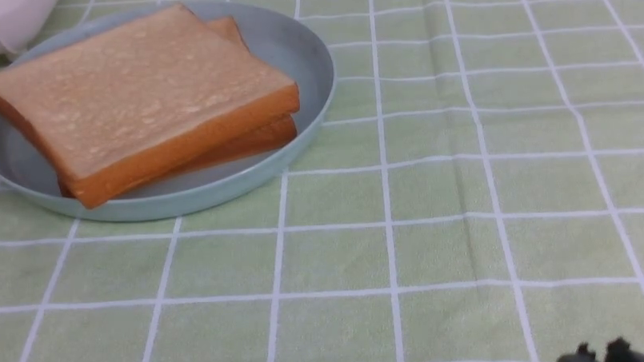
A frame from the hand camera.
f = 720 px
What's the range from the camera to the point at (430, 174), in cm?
Around 34 centimeters.
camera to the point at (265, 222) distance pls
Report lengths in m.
Around 0.32 meters.
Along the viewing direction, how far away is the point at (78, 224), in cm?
Around 33 centimeters.
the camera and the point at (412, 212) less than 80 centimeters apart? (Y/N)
Y.
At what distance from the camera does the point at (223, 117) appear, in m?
Around 0.33 meters.
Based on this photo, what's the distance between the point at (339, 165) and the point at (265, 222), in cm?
Around 5 centimeters.
